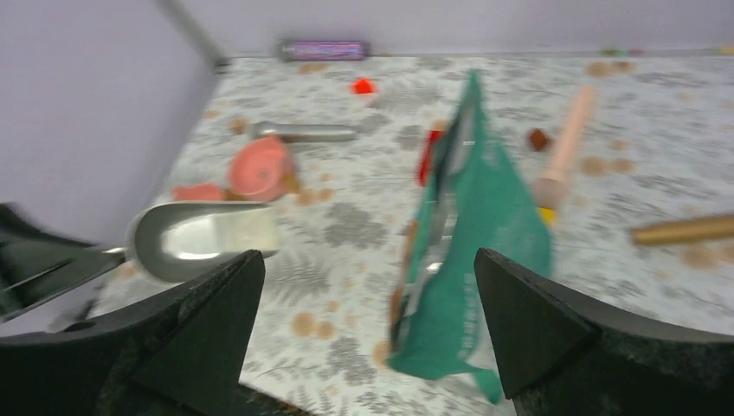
> what depth is point (219,237) at
Measure in inches. A rough figure will do. Digits only.
15
> depth of point (191,347)
Measure in inches. A rough figure will do. Digits only.
4
> How far away does point (449,332) sit from the point where this was shot? Measure in inches. A rough figure will do. Digits only.
9
> whether point (310,354) is farther from the viewer than point (2,276)
yes
> Can you estimate how far point (191,347) is from point (219,237)? Measure in inches. A rough figure will do. Digits only.
12
> From point (295,135), how far is point (310,354)? Measure in inches. A rough figure will do. Digits only.
17
